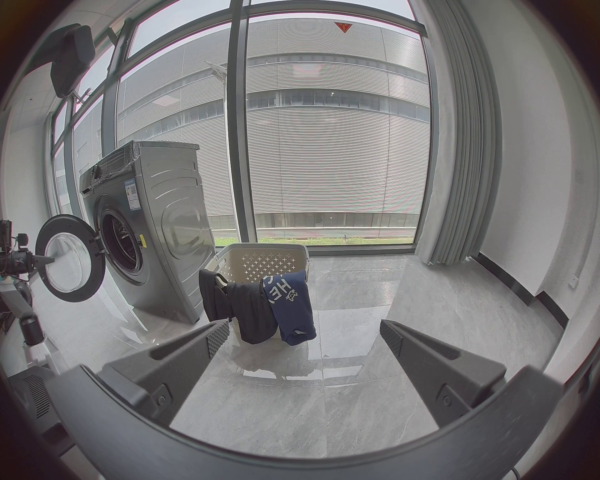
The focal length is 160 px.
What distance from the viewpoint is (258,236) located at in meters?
1.329

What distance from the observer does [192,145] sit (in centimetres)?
63.5

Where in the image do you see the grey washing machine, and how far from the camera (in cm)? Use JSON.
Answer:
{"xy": [156, 219], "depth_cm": 47.6}

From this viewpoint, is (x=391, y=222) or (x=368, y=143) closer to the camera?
(x=368, y=143)

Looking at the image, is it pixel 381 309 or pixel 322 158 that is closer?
pixel 381 309

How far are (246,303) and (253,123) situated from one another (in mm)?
1120

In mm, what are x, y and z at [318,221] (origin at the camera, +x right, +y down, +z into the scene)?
(138, -146, 1268)

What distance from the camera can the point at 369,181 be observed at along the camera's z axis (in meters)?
1.125

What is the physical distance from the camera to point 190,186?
0.663 metres

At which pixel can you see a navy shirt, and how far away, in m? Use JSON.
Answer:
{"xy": [289, 303], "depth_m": 0.470}

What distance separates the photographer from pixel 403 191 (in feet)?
3.765

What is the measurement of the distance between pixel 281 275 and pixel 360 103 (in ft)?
3.993

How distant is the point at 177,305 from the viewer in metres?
0.599

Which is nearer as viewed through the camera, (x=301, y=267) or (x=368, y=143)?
(x=301, y=267)

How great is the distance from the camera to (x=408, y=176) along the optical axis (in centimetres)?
109.2

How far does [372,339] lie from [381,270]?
581 millimetres

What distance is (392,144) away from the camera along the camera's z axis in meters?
0.994

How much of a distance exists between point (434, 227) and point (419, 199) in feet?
1.082

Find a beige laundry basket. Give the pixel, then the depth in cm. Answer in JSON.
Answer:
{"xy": [262, 259], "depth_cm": 74.7}

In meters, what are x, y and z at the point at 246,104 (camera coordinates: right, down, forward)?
(-0.375, -0.932, 0.887)
